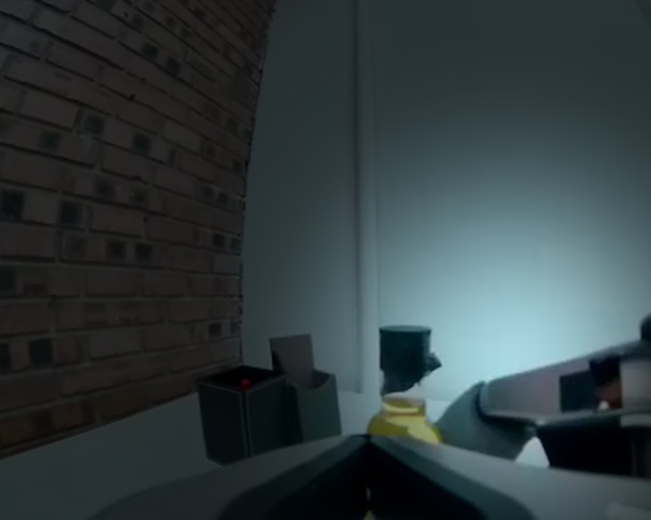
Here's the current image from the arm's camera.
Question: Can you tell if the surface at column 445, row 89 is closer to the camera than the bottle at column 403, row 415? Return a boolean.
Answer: false

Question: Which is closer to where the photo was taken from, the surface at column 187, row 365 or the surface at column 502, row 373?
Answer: surface at column 502, row 373

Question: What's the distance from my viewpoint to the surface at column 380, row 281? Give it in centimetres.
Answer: 58.6

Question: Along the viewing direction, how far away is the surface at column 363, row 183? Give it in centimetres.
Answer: 60.7

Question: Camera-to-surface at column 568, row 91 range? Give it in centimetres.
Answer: 43.5

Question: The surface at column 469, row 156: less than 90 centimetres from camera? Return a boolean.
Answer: true

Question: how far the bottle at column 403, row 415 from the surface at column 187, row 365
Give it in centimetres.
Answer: 60.3

